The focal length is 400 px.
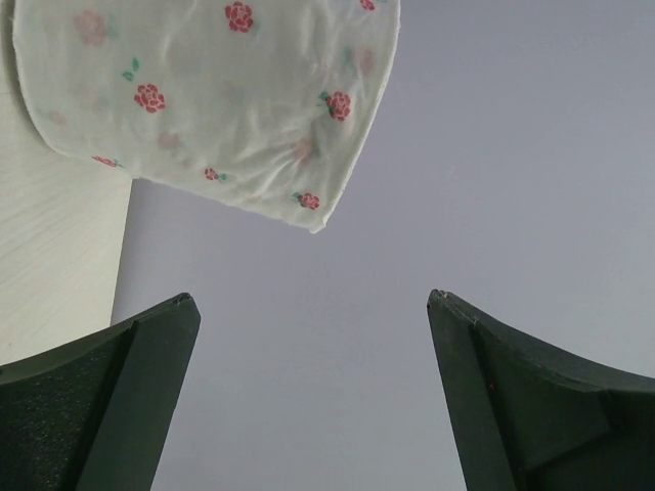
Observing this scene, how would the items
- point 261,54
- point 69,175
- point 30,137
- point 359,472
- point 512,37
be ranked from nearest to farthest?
point 261,54 → point 30,137 → point 69,175 → point 512,37 → point 359,472

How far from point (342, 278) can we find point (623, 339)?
0.892 feet

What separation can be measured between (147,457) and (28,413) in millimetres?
51

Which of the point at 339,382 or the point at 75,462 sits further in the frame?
the point at 339,382

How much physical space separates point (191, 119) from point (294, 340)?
24.8 centimetres

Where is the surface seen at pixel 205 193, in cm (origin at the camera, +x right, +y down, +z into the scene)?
(-5.3, -2.4, 16.7)

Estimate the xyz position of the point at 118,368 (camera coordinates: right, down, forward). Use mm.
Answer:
(-50, 28, 94)

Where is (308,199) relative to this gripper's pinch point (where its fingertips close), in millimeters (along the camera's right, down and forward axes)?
(-2, -39, 11)

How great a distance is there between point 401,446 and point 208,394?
20.1cm

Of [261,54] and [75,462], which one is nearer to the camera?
[75,462]

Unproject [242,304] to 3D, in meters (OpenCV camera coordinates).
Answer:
(-0.075, 0.045, 0.335)

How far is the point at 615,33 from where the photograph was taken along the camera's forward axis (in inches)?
10.68

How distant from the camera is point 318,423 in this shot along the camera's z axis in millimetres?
391

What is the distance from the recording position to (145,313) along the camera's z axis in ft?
0.383

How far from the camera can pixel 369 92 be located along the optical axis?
136mm

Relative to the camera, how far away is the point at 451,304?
126 mm

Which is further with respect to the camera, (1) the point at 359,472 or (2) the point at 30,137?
(1) the point at 359,472

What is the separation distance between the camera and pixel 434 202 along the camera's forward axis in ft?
1.015

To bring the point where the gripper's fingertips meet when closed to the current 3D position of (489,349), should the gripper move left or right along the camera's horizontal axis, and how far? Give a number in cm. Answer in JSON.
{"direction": "right", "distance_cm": 4.5}

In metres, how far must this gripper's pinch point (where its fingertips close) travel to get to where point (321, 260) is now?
0.175

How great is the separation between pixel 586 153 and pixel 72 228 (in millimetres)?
347

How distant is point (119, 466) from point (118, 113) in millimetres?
111

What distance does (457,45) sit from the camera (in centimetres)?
26.8

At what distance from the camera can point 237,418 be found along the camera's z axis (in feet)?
1.259

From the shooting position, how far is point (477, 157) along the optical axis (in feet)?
0.977

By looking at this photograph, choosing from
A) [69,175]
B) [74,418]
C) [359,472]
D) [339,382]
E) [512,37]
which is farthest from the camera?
[359,472]

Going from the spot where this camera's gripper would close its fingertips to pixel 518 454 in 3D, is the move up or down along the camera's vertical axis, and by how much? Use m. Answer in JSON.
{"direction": "down", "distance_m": 0.023}
